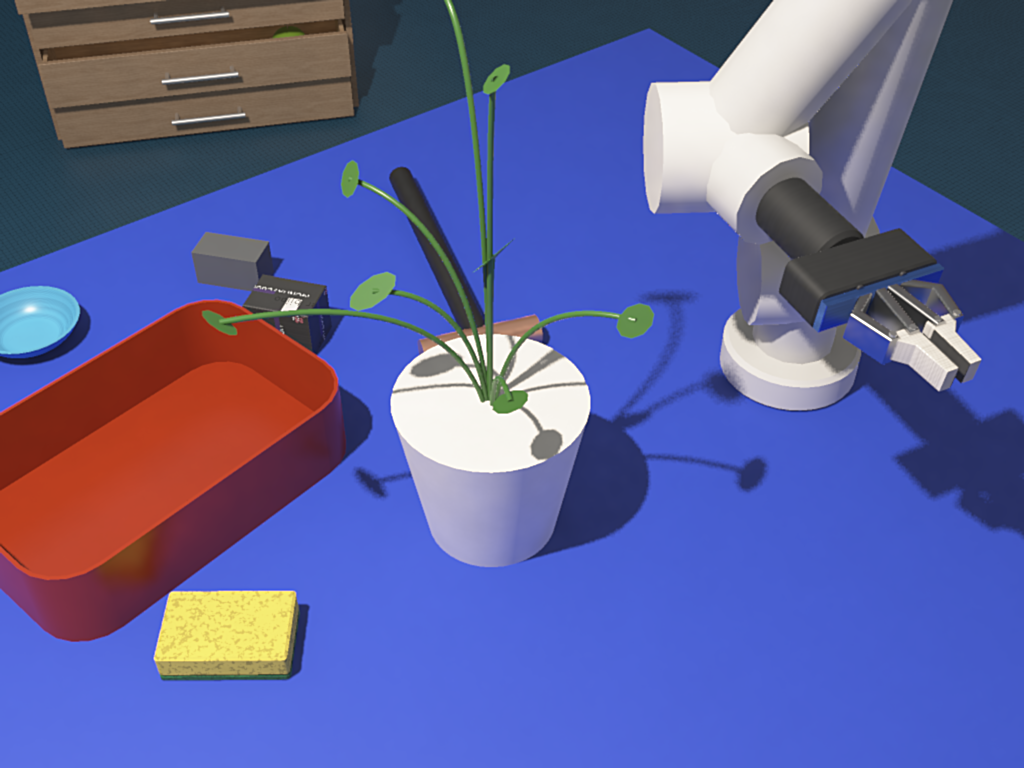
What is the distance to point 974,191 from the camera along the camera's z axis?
245.8 cm

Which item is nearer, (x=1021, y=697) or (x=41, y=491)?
(x=1021, y=697)

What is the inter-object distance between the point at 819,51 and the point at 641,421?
37.8 centimetres

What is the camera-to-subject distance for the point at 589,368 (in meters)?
1.115

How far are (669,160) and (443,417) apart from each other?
0.782ft

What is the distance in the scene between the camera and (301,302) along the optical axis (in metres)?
1.102

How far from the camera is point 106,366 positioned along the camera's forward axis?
3.368ft

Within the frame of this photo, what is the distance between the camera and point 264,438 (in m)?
1.045

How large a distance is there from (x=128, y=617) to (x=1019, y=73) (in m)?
2.529

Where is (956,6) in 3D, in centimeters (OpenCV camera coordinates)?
(109.2, -92.7, 304.2)

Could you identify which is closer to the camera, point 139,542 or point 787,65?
point 787,65

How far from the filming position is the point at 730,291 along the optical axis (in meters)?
1.196

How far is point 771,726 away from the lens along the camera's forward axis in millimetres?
849

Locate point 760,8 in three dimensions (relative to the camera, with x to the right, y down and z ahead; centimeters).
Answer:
(60.8, -91.9, 303.2)

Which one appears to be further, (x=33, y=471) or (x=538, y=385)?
(x=33, y=471)

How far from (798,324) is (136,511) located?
1.844 feet

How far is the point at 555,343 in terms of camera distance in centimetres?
113.9
